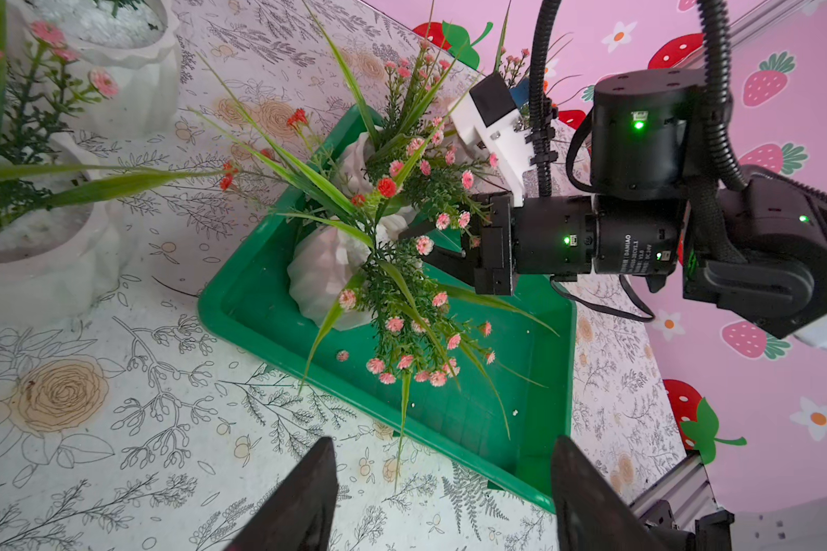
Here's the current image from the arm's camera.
the green storage box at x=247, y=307 distance along gripper axis ... 169 mm.
sideways move to the green storage box ... 161 mm left.
